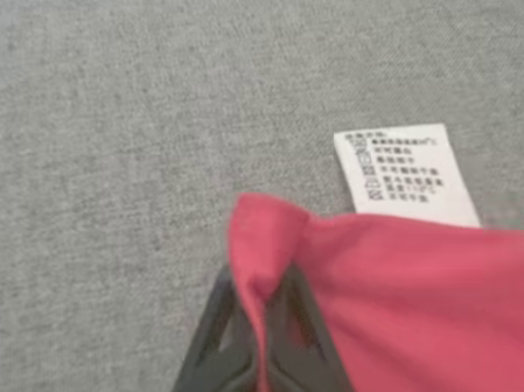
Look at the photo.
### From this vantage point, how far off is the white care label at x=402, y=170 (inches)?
approximately 4.8 in

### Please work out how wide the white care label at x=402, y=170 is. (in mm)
approximately 24 mm

